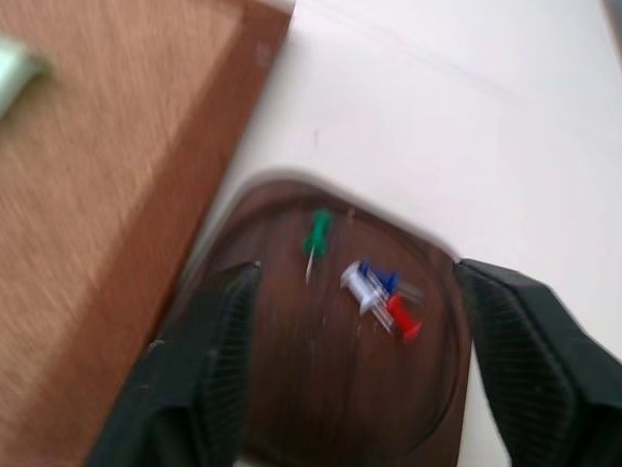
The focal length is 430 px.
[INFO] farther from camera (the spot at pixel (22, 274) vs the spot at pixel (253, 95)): The spot at pixel (253, 95)
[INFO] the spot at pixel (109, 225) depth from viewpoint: 0.123 metres
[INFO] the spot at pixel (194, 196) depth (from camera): 0.135 metres
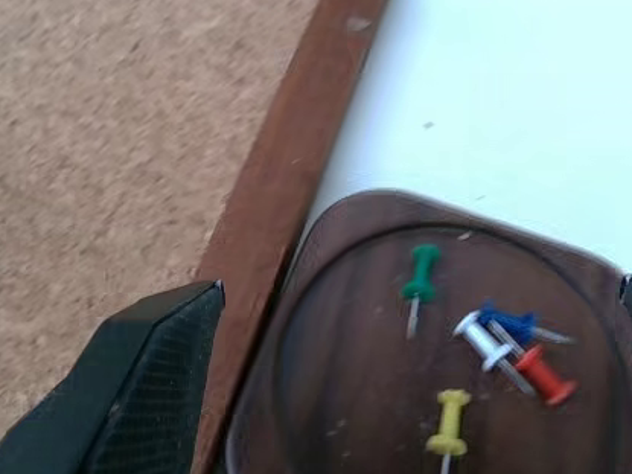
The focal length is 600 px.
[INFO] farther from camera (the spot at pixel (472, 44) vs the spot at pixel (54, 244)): The spot at pixel (472, 44)
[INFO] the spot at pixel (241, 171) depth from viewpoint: 0.155 metres
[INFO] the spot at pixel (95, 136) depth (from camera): 0.157 metres
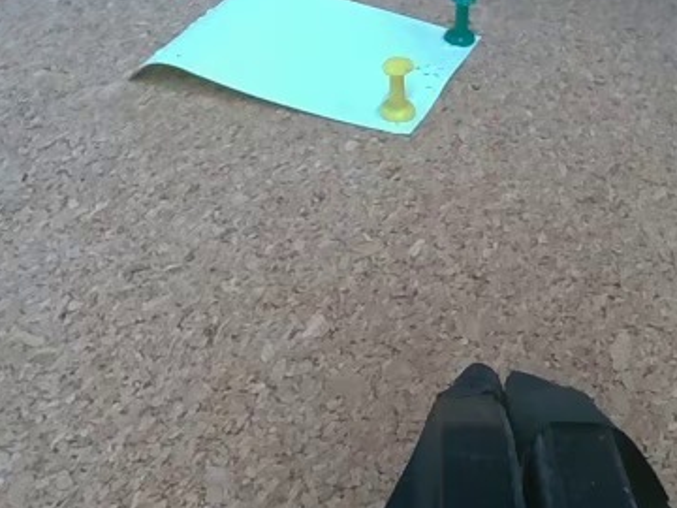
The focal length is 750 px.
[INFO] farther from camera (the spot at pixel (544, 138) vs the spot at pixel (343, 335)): The spot at pixel (544, 138)
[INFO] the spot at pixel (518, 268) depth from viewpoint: 0.127 metres
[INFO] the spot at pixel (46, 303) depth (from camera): 0.131 metres
